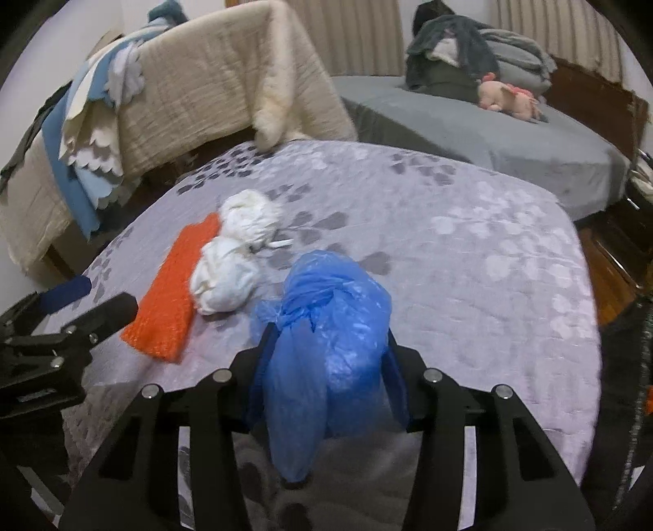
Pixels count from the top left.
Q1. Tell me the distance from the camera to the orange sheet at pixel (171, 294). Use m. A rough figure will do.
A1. 0.16 metres

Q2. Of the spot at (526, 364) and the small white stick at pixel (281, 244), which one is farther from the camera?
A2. The small white stick at pixel (281, 244)

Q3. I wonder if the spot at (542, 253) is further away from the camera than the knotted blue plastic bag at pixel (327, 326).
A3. Yes

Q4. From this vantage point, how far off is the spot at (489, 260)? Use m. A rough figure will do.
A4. 0.17 metres

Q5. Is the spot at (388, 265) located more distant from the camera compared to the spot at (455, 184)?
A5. No

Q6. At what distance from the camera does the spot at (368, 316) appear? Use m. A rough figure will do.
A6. 0.11 metres

